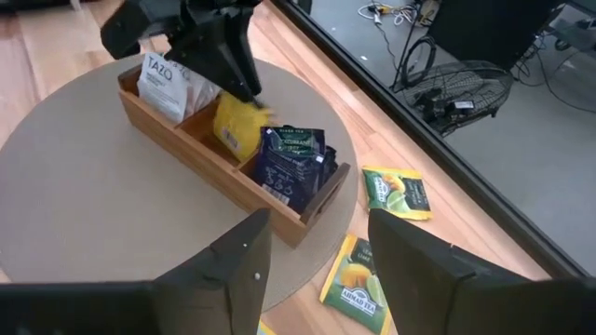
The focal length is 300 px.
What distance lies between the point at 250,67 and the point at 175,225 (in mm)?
169

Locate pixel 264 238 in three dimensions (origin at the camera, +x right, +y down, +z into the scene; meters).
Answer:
(-0.009, 0.020, 0.087)

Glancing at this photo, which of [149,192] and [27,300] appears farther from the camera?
[149,192]

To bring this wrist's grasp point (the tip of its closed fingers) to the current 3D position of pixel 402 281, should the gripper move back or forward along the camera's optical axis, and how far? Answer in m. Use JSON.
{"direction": "back", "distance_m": 0.028}

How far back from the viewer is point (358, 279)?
28.2 cm

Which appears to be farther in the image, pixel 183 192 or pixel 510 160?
pixel 510 160

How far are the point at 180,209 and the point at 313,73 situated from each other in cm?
28.4

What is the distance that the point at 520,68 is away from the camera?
217.9 cm

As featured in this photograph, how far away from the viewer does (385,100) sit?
42.3 centimetres

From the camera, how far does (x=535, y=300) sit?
0.043m

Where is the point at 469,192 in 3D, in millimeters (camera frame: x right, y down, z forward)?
(210, 27, 364)

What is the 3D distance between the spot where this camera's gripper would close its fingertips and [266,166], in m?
0.182

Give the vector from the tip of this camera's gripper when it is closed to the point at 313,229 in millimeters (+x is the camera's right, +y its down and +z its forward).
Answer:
(7, 42, 199)

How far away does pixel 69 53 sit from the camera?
407 millimetres

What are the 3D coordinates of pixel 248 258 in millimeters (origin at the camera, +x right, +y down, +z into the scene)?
(-11, 20, 70)

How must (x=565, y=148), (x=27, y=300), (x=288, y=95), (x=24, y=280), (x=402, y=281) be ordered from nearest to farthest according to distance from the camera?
1. (x=27, y=300)
2. (x=402, y=281)
3. (x=24, y=280)
4. (x=288, y=95)
5. (x=565, y=148)

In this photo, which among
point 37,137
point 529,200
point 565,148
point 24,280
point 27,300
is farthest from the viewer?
point 565,148

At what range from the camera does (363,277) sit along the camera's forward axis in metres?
0.284

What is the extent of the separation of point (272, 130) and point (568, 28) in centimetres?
296.5

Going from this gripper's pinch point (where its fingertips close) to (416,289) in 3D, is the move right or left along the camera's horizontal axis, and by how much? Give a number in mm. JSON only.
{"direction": "right", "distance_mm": 19}

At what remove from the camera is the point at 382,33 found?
2.222m

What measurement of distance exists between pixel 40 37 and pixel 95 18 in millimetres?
80

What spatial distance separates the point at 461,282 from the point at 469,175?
0.353 m

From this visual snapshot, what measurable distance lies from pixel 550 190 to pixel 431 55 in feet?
3.106

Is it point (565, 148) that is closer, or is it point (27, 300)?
point (27, 300)

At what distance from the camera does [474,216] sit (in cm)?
34.9

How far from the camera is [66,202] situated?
11.28 inches
